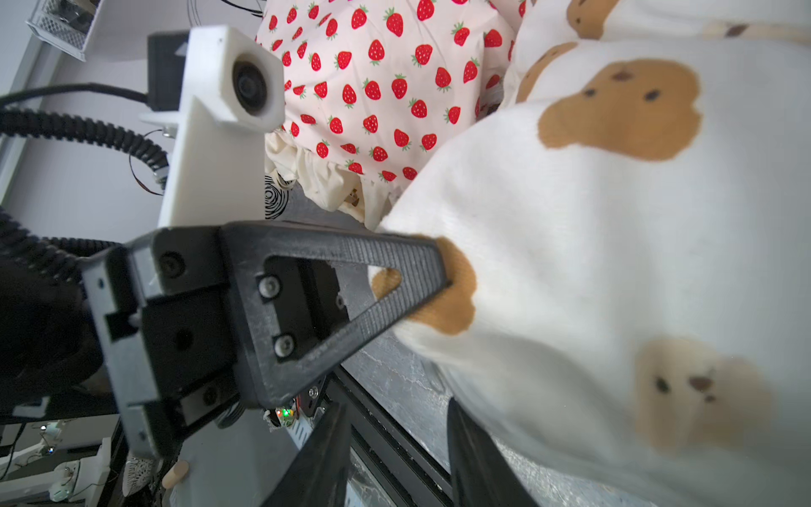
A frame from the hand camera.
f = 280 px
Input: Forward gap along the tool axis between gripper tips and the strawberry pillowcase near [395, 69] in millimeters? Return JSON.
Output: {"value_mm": 271}
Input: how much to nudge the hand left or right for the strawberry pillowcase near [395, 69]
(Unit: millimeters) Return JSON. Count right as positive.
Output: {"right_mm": -5}
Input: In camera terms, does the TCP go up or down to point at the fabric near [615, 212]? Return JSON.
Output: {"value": "up"}
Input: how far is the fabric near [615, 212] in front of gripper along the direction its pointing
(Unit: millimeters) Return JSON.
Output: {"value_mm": 7}
